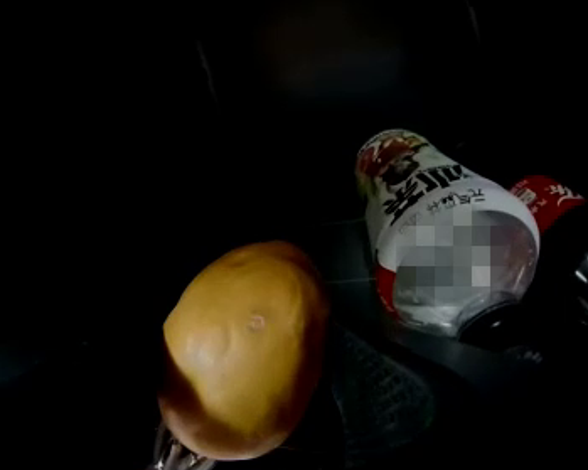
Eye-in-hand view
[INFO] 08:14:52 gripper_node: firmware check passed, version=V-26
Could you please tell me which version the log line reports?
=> The log line reports version V-26.
the depth at the labelled cup at (445, 238)?
=> 10.7 cm
The spot at (270, 37) — depth?
=> 20.9 cm
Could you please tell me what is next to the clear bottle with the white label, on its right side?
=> A red object with white markings is next to the bottle, partly behind it.
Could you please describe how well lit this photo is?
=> The photo is very dark, with most of the background lost in black.
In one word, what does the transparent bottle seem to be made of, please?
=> Plastic.
Are the camera and the spot at (415, 287) more than 5 cm apart? Return a boolean.
=> true
